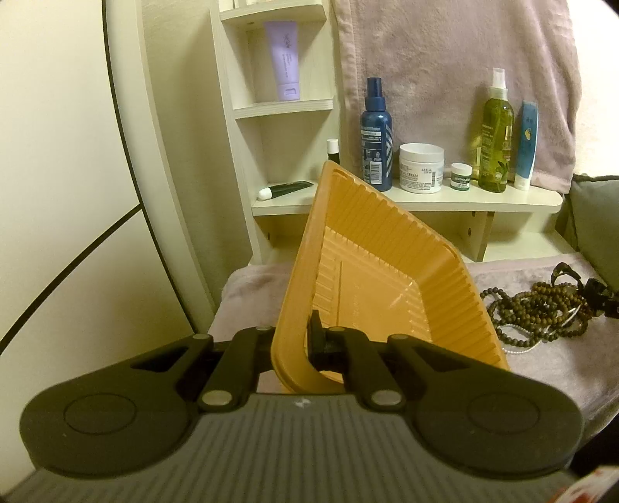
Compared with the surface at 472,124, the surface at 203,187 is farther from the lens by 13.4 cm.
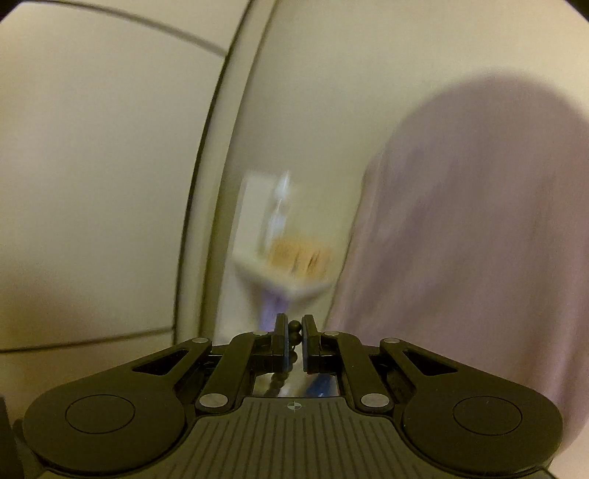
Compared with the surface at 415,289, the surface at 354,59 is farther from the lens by 6.9 cm.
